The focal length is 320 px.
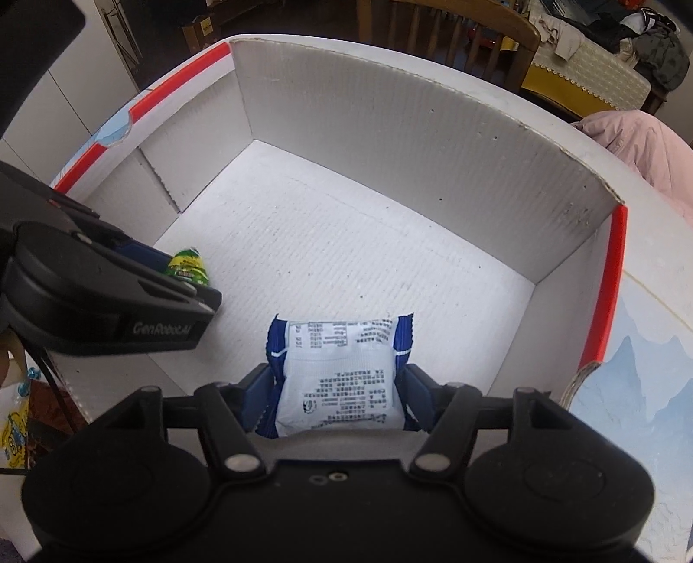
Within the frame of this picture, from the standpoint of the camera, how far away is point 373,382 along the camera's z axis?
0.135 m

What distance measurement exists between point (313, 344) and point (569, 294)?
0.446ft

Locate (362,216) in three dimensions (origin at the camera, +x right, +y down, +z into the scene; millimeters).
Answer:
(12, -48, 236)

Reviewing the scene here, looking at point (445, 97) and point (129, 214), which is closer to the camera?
point (445, 97)

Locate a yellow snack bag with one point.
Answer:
(13, 425)

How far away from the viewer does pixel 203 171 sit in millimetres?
238

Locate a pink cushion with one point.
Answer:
(640,143)

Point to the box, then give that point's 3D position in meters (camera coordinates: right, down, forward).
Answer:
(389,121), at (0.027, -0.099, 0.181)

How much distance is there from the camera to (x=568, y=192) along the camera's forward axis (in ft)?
0.457

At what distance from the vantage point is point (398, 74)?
0.150 meters

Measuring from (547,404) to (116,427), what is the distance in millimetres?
116

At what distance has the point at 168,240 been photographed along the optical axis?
0.763ft

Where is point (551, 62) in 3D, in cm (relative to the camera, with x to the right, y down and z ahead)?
(101.2, -109.6, 107.1)

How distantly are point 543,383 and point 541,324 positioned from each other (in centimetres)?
5.4

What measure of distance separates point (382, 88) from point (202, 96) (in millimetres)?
131

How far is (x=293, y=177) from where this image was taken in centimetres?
25.2

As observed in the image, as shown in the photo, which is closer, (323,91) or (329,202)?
(323,91)

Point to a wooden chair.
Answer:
(459,26)

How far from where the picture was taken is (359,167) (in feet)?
0.760

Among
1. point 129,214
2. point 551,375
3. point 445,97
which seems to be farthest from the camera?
point 129,214

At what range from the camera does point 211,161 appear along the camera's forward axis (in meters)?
0.241
